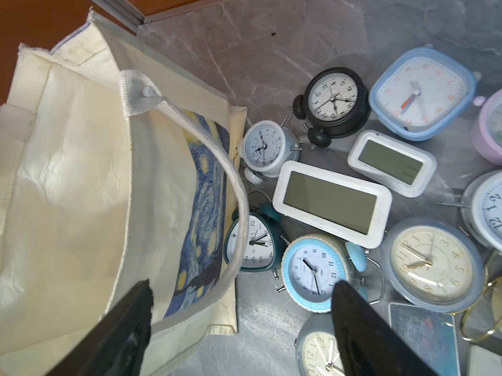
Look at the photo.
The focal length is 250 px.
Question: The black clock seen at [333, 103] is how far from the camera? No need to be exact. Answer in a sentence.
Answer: The z-distance from the camera to the black clock seen at [333, 103] is 35 cm.

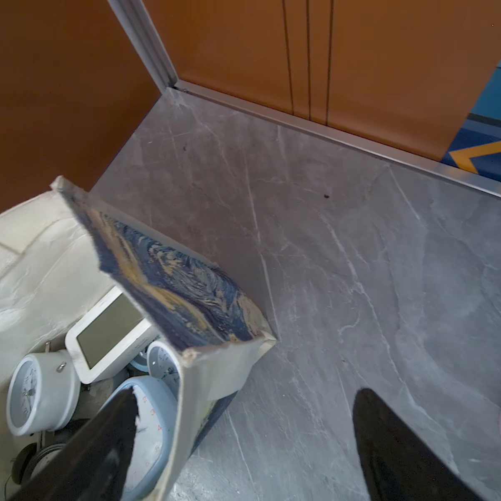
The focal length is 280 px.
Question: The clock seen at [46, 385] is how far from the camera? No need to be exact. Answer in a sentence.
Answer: The z-distance from the camera to the clock seen at [46, 385] is 31 cm.

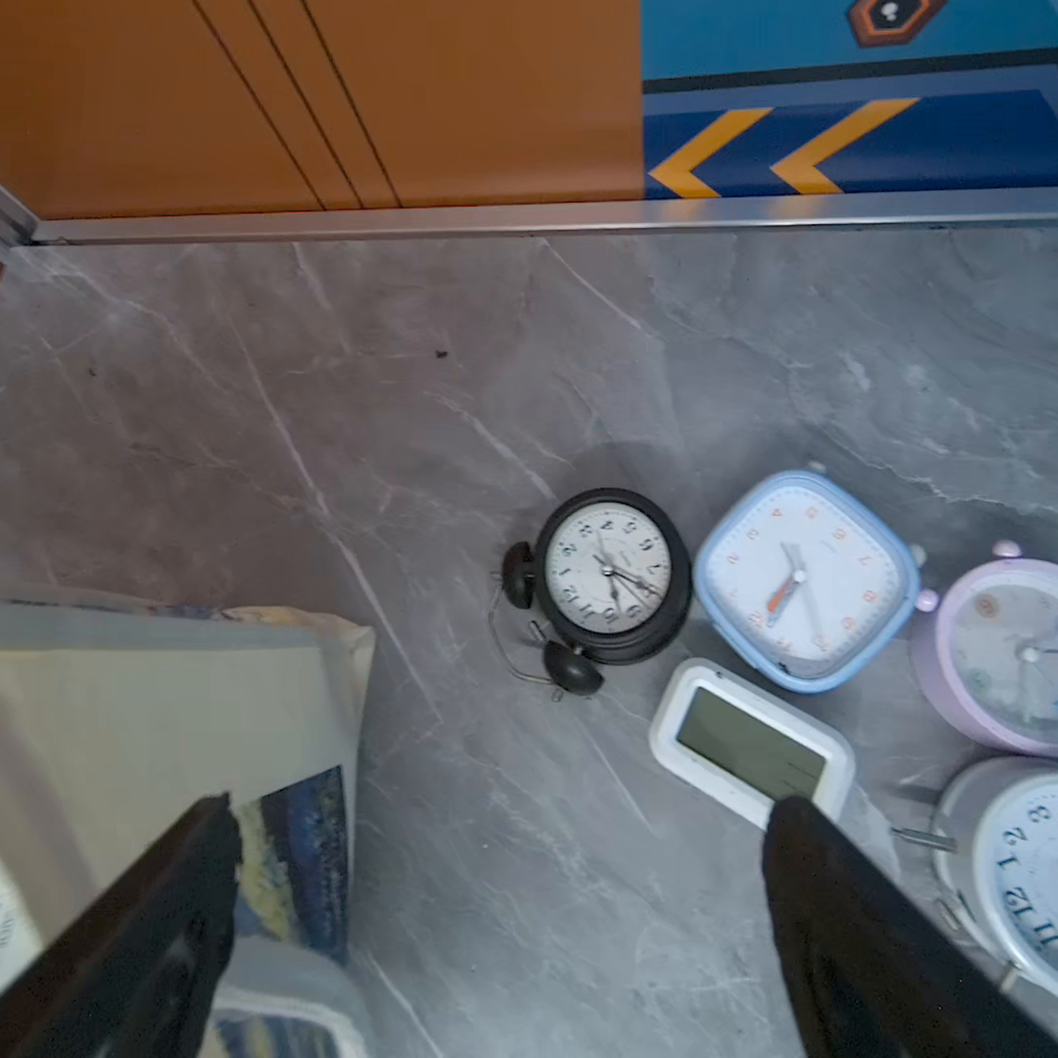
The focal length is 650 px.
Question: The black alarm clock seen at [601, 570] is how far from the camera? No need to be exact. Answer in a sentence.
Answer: The z-distance from the camera to the black alarm clock seen at [601, 570] is 36 cm.

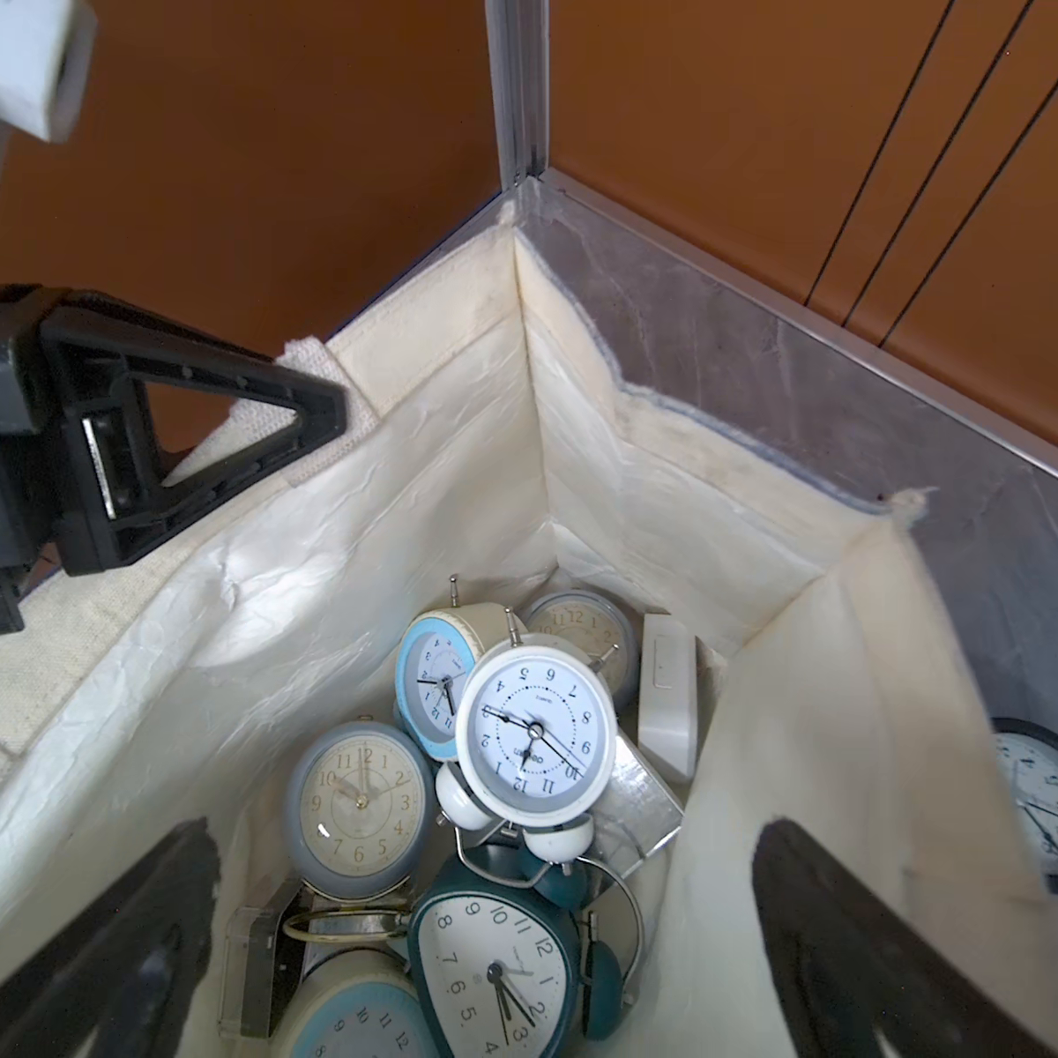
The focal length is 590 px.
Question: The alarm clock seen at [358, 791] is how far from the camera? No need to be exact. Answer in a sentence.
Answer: The z-distance from the camera to the alarm clock seen at [358, 791] is 34 cm.

